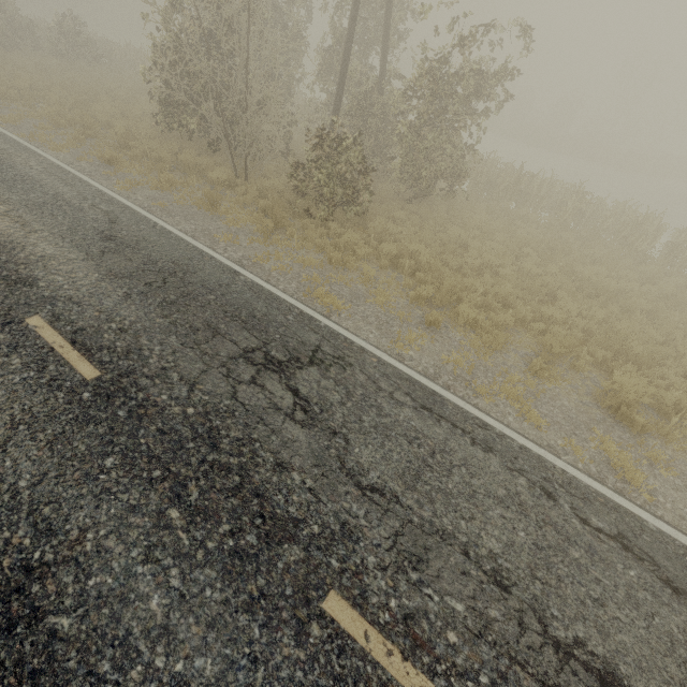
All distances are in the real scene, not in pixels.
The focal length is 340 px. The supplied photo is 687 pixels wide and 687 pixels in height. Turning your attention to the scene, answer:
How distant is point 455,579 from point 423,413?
227 centimetres

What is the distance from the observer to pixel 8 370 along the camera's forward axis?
4.58 metres

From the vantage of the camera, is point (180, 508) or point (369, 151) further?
point (369, 151)

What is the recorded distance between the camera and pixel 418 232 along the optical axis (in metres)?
11.3

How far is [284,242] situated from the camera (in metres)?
9.34

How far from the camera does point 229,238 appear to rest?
8828 millimetres

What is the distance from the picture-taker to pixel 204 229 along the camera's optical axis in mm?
9148

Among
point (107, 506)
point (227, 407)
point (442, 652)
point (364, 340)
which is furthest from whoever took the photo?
point (364, 340)

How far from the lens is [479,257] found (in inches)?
435

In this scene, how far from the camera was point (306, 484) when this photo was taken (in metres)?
4.18

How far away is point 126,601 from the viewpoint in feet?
10.1

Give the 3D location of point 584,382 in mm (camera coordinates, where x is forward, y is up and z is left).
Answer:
(7238, -826, -5078)

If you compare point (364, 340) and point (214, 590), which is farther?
point (364, 340)

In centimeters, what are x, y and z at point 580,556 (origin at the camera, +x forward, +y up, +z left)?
(420, -260, -289)

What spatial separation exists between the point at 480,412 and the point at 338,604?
12.1 feet

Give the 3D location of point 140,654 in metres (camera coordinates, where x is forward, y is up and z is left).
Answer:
(2.85, -2.58, 1.69)

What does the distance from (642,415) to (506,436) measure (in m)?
2.93

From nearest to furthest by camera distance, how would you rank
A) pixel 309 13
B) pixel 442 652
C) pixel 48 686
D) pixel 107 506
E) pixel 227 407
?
pixel 48 686 → pixel 442 652 → pixel 107 506 → pixel 227 407 → pixel 309 13

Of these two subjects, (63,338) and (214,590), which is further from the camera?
(63,338)

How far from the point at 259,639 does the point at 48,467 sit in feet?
9.51
